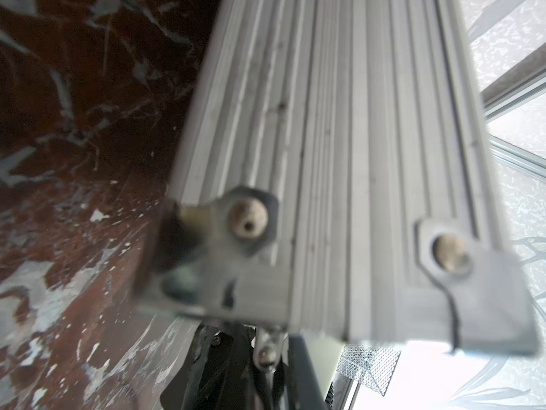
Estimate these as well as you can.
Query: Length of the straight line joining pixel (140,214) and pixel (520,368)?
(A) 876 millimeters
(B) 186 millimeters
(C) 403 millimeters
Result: (A)
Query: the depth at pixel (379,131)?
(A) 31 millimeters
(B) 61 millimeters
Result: (B)
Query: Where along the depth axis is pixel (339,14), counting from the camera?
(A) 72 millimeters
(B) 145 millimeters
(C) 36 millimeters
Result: (A)
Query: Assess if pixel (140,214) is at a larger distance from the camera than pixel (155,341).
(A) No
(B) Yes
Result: (A)
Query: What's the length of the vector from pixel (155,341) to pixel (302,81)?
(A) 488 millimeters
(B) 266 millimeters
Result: (B)
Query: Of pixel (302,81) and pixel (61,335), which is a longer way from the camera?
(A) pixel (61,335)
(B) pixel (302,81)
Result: (A)
